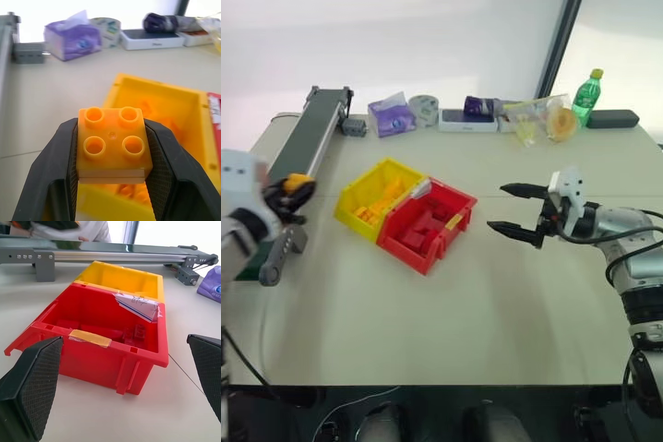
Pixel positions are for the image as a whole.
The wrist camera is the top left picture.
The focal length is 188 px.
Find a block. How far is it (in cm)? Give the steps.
Location: (112, 145)
Endpoints: (114, 108), (114, 184)
Apparent size = 184 - 108 = 76 px
Physical size ≈ 3.6 cm
Distance from the camera = focal length × physical size / apparent size = 188 × 3.6 / 76 = 8.9 cm
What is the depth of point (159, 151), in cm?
7.0
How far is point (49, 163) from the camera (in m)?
0.065
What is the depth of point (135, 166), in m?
0.077
